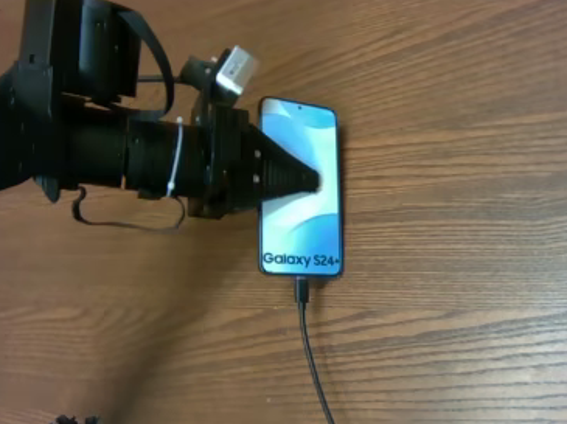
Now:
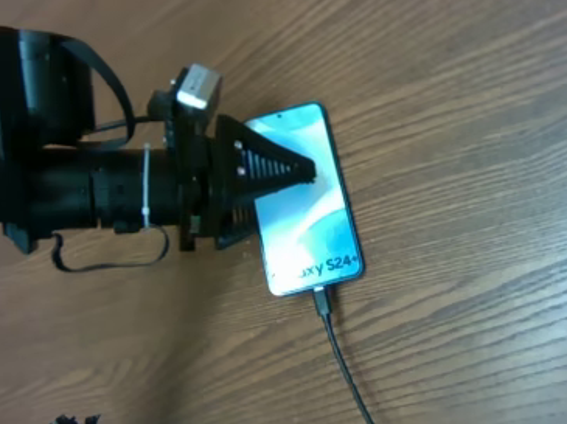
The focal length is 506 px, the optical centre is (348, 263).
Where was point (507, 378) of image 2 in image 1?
[469, 406]
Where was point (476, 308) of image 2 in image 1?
[457, 339]
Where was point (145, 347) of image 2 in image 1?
[140, 301]
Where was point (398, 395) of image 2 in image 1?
[369, 398]
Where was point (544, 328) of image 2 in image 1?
[512, 370]
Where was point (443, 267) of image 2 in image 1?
[437, 297]
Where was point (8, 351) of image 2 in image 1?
[0, 273]
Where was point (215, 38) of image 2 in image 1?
[281, 41]
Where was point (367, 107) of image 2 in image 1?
[404, 141]
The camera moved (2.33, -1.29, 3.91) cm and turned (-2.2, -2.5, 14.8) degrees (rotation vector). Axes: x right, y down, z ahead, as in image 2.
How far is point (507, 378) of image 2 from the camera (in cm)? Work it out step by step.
Same point in image 1: (469, 406)
Lens distortion: small
Without the rotation = (469, 406) rotated by (2.2, 2.5, -14.8) degrees = (522, 349)
Shift in y = 349 - 378 = -29 px
Pixels from centre = 349 - 263 = 86 px
Depth = (focal length * move down - pixels from centre * move ahead) / shift = (506 * (-1.29) - 86 * 3.91) / (-29) = (-652.74 - 336.26) / (-29) = -989 / (-29) = 34.1 cm
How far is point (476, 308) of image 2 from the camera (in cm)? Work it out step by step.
Same point in image 1: (457, 339)
Lens distortion: small
Without the rotation = (457, 339) rotated by (2.2, 2.5, -14.8) degrees = (493, 287)
Shift in y = 287 - 308 = -21 px
Pixels from centre = 287 - 263 = 24 px
Depth = (focal length * move down - pixels from centre * move ahead) / shift = (506 * (-1.29) - 24 * 3.91) / (-21) = (-652.74 - 93.84) / (-21) = -746.58 / (-21) = 35.6 cm
